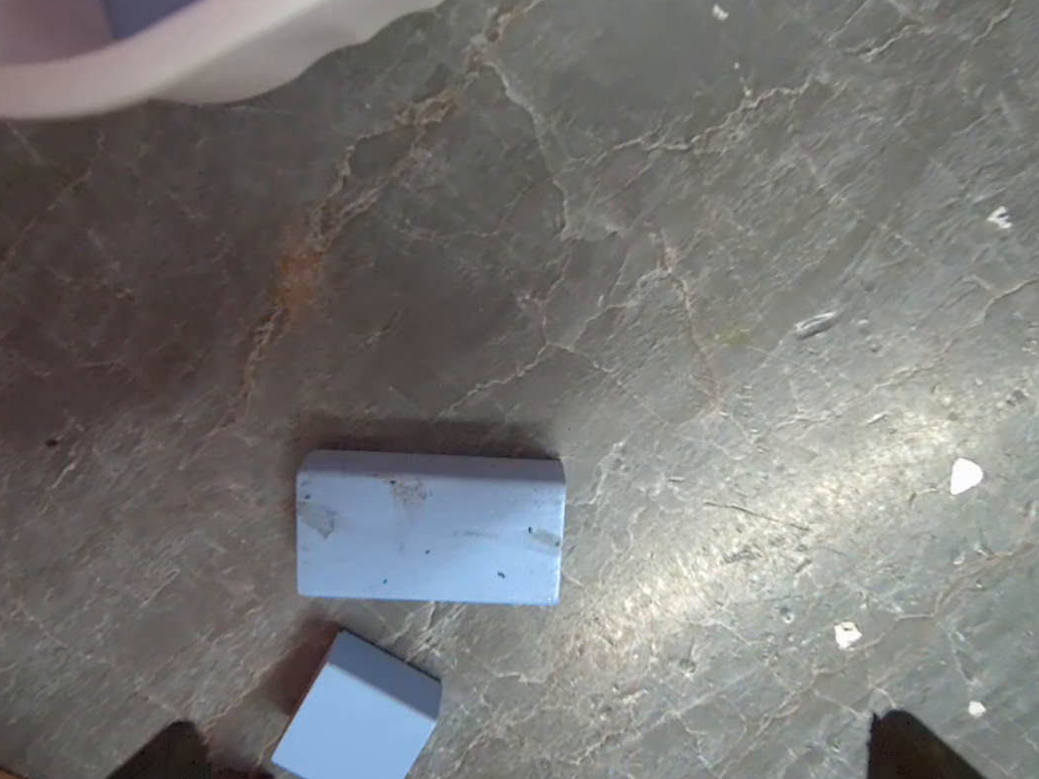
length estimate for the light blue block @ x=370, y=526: 5.9 cm.
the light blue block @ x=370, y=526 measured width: 3.1 cm.
